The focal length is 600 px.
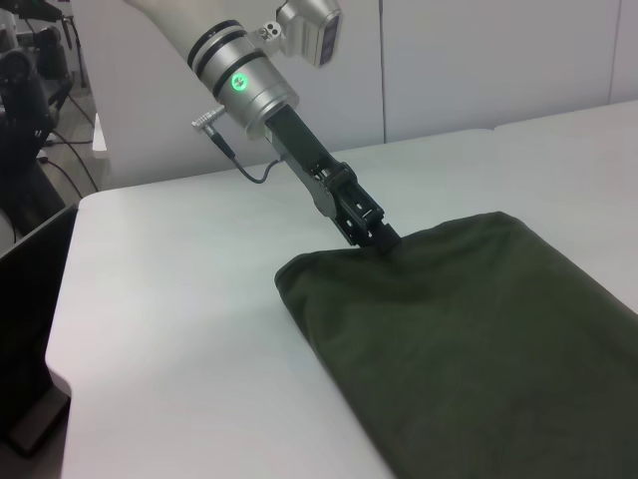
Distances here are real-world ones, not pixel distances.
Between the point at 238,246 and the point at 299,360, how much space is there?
0.208 meters

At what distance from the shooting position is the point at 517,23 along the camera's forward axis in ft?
2.833

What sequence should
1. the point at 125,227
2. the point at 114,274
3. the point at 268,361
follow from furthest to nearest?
the point at 125,227, the point at 114,274, the point at 268,361

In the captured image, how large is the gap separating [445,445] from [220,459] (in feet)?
0.446

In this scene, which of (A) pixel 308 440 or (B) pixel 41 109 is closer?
(A) pixel 308 440

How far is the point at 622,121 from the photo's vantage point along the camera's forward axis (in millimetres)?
872

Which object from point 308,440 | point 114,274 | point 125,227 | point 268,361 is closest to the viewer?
point 308,440

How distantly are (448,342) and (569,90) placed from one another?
2.095 ft

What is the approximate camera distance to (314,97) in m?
0.841

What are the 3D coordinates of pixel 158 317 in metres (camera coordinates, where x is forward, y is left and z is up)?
(0.518, 0.143, -0.065)

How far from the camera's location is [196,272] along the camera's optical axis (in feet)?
1.915

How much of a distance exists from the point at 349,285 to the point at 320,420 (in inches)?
6.19

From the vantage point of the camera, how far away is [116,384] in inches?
17.47

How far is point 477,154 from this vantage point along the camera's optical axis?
811 mm

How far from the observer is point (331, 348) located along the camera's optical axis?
453 mm

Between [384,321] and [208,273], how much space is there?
19.1 centimetres

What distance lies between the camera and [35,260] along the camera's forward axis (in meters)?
0.683

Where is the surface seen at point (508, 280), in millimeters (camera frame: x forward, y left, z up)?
(510, -155, -33)

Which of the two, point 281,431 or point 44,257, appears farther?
point 44,257

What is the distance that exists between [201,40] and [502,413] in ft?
1.135

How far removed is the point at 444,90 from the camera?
881mm

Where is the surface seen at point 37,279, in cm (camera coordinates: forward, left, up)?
(69.3, 32.7, -4.3)

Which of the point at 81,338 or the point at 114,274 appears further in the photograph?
the point at 114,274
